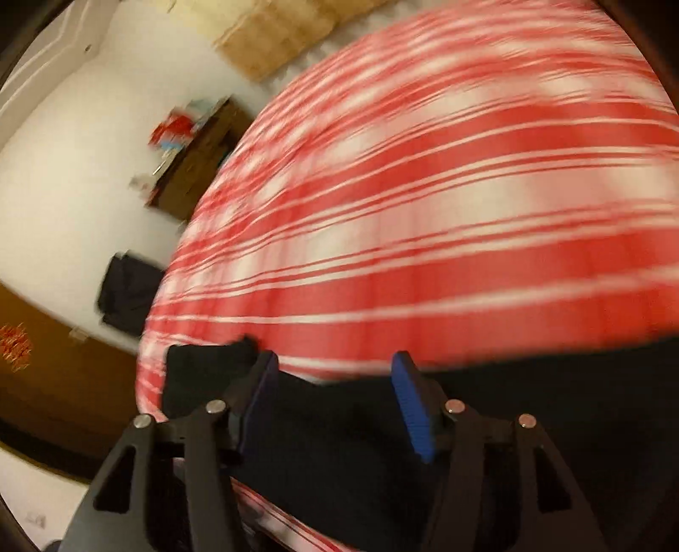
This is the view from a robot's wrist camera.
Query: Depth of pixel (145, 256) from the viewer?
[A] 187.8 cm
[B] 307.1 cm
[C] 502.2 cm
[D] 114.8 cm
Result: A
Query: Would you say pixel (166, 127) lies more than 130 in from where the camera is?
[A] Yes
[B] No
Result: B
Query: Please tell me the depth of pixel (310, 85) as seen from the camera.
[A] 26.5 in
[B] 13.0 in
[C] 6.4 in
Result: A
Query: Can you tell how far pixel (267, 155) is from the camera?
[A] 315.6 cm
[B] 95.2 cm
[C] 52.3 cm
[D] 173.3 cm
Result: C
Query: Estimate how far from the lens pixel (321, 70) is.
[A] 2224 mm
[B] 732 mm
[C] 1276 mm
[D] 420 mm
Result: B
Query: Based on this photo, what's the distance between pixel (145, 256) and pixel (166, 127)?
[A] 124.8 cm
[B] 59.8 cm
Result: A
